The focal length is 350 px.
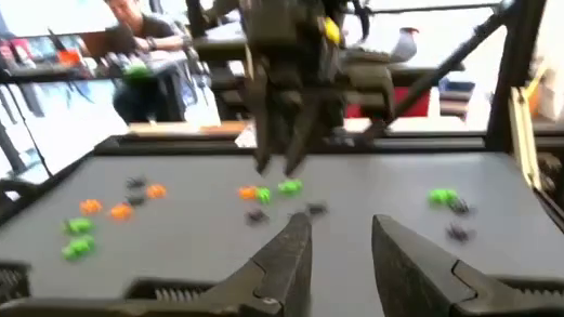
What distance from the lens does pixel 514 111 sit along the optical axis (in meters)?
0.52

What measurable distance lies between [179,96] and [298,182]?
2016 mm

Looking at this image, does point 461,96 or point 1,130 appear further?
point 461,96

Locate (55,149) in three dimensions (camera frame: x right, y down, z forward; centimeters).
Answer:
(-188.6, -6.9, 300.9)

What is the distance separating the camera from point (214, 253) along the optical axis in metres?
0.41

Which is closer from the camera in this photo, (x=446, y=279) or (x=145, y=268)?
(x=446, y=279)

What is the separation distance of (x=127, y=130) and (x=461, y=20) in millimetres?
3431

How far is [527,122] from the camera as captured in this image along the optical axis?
19.98 inches

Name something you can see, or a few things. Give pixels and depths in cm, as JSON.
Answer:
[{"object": "seated person", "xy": [140, 41], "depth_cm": 242.2}]

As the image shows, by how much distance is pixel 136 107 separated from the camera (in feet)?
8.46

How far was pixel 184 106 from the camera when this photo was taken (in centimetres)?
249.1

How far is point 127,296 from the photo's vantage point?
11.52 inches

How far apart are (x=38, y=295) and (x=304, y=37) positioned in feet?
1.25

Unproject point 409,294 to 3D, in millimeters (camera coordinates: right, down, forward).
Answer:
(27, 29, 72)

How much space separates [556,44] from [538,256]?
3.25 metres

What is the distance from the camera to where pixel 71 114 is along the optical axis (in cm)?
344.8

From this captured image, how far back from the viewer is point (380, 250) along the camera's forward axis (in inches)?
3.58
